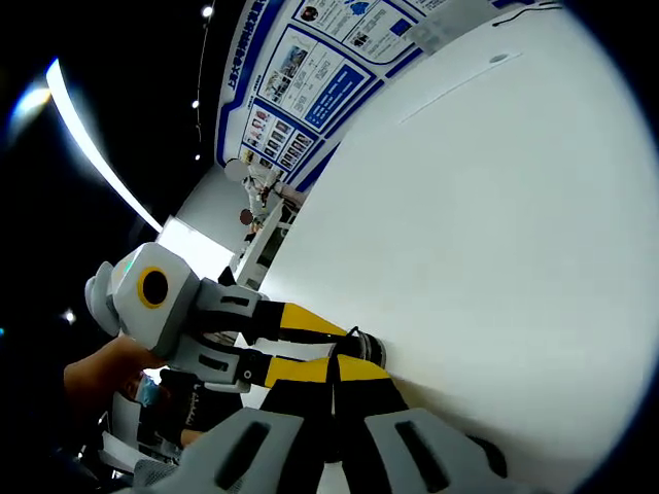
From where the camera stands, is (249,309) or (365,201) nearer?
(249,309)

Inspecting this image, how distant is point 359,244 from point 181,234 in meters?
4.255

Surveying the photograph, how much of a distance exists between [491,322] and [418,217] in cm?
11.6

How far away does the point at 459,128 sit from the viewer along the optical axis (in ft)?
0.600

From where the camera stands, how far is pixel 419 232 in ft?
0.549

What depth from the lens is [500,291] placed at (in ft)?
0.283

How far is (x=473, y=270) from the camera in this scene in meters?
0.108

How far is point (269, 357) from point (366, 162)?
0.382 meters

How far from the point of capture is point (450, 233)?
0.452ft

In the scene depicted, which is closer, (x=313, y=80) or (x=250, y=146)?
(x=313, y=80)

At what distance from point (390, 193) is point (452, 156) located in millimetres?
89

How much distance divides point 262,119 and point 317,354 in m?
3.196

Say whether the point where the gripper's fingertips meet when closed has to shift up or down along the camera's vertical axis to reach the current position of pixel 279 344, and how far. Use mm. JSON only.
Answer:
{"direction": "down", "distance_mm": 65}

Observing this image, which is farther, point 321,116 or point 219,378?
point 321,116

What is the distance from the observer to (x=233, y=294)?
0.511ft

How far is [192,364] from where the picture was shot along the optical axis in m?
0.115

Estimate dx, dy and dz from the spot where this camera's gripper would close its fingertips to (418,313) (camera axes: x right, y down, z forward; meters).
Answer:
(0.050, -0.024, 0.002)

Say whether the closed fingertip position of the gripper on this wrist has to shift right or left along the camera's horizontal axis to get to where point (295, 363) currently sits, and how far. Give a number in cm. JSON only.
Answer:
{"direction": "left", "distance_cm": 2.8}

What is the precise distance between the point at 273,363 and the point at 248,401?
0.239 m

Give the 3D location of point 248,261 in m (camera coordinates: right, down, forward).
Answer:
(-0.763, 0.065, 1.849)

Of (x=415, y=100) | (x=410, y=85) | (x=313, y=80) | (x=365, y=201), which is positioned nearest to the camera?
(x=365, y=201)

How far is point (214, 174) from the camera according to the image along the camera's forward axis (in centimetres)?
378.6

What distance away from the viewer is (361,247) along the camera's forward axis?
0.236 meters

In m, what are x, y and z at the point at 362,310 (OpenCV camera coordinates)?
(0.024, 0.047, 0.178)

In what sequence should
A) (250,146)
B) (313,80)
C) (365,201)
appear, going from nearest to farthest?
(365,201) → (313,80) → (250,146)

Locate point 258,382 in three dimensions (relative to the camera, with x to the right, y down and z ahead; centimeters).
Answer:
(-4.7, 8.0, 11.3)

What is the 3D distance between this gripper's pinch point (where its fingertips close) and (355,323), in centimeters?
5.2
